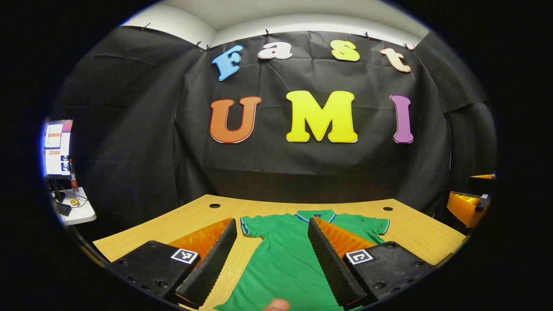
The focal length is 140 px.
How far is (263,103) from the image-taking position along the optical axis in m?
0.702

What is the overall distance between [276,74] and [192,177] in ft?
2.841

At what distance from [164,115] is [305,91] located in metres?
0.858

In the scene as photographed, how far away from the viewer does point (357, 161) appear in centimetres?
56.9

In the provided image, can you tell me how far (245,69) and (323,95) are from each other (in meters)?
0.544

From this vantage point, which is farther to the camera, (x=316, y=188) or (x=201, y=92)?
(x=201, y=92)

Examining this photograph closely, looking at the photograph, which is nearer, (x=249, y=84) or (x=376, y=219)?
(x=376, y=219)

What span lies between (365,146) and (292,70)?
0.630 meters

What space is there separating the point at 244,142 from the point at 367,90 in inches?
29.35

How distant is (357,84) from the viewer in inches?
22.06

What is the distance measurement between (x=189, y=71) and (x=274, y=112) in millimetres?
829

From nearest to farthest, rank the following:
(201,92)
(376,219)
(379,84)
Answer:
(376,219) < (379,84) < (201,92)

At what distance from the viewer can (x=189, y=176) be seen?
72.1cm

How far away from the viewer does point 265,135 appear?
2.244 feet

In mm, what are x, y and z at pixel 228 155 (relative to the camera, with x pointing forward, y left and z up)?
(698, 250, 13)

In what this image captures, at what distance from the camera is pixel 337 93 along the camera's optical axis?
591 mm

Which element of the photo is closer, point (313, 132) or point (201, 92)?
point (313, 132)

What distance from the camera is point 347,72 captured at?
0.578 meters

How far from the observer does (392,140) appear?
0.519 meters

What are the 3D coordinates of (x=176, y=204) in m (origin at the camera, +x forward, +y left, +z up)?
(0.667, 0.636, -0.343)

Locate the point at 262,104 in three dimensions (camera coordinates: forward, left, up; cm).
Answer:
(70.3, 7.5, 33.0)

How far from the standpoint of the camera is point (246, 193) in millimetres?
691

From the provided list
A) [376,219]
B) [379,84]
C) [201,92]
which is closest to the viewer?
[376,219]
